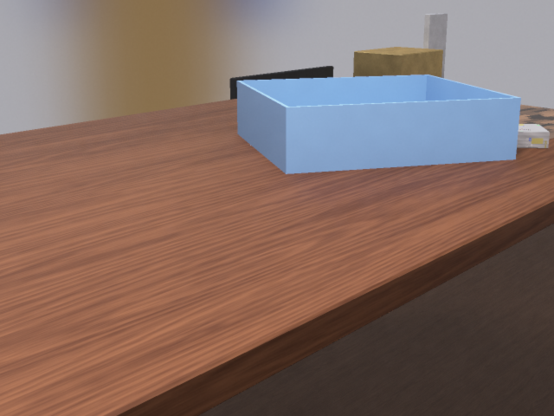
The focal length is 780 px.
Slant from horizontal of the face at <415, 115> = 90°
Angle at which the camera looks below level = 16°
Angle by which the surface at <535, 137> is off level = 90°
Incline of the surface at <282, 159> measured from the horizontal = 90°
